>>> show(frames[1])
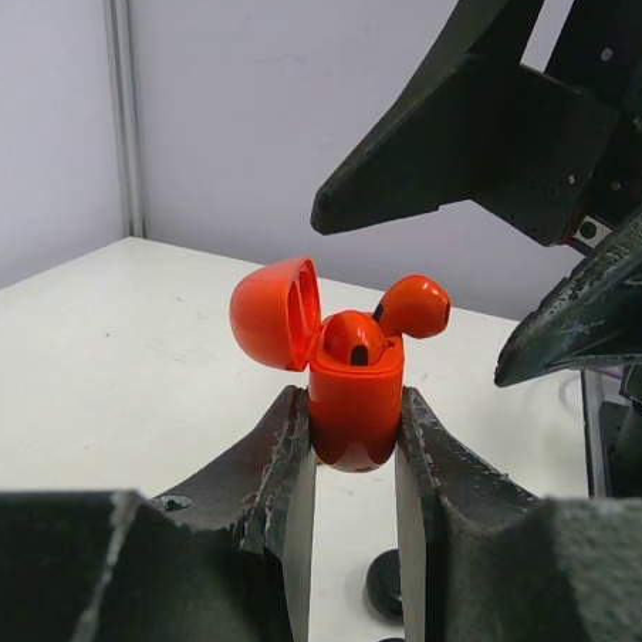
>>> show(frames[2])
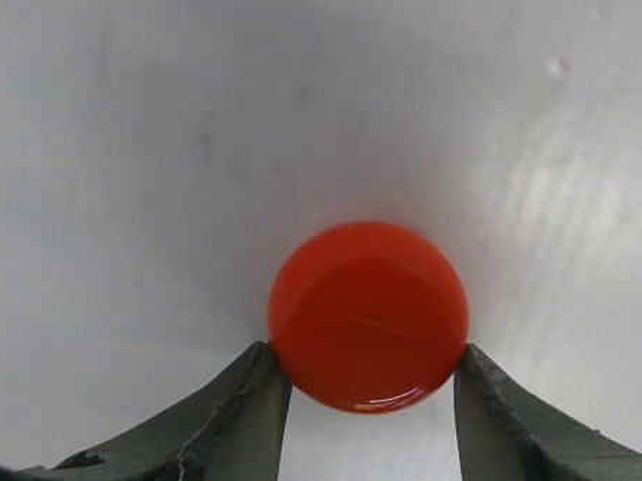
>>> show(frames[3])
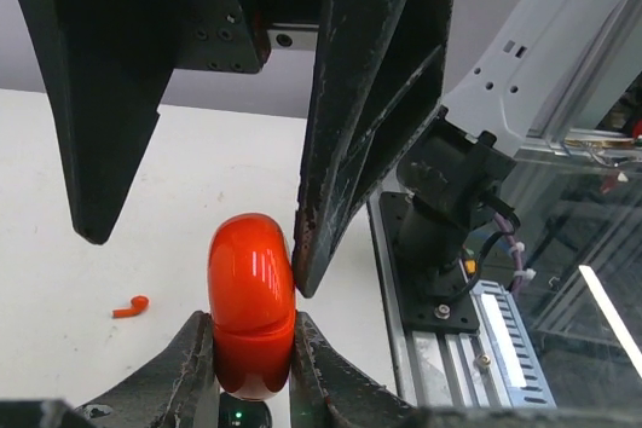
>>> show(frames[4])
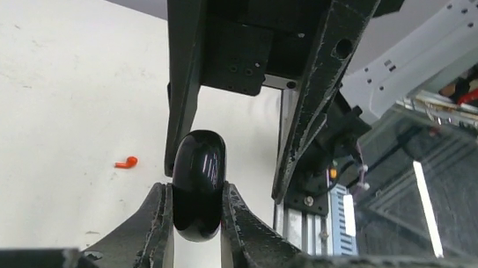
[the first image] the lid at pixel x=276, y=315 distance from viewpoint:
5 inches.
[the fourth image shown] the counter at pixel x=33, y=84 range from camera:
21 inches.
